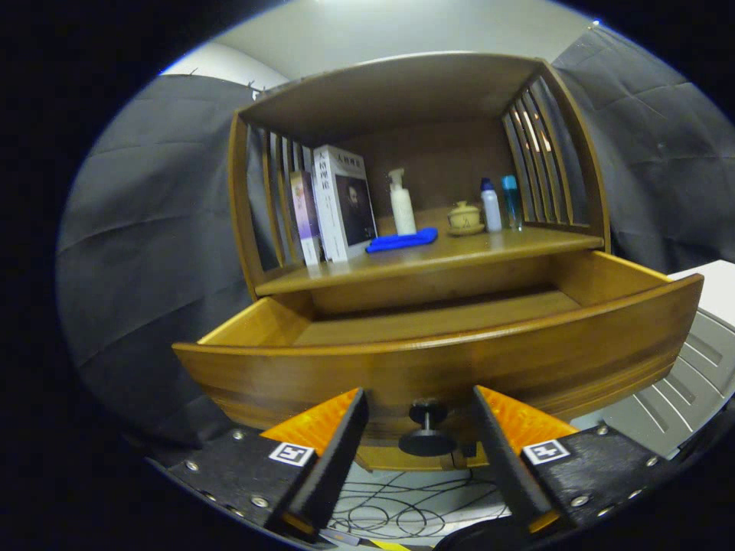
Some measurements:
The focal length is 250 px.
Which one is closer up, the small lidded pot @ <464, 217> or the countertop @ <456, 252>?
countertop
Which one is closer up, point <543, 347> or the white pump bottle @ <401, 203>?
point <543, 347>
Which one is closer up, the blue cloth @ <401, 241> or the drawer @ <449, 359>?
drawer
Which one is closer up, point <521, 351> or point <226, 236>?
point <521, 351>
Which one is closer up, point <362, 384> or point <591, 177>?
point <362, 384>
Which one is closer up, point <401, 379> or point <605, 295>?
point <401, 379>
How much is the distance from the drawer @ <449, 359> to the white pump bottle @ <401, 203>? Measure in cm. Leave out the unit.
46.9
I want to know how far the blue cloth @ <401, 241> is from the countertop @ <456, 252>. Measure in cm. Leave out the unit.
19.5
